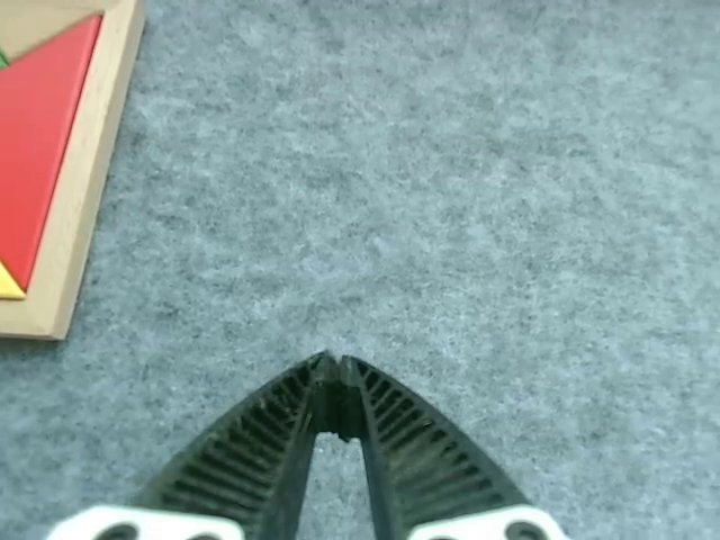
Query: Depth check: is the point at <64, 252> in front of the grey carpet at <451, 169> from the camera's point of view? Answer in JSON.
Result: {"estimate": true}
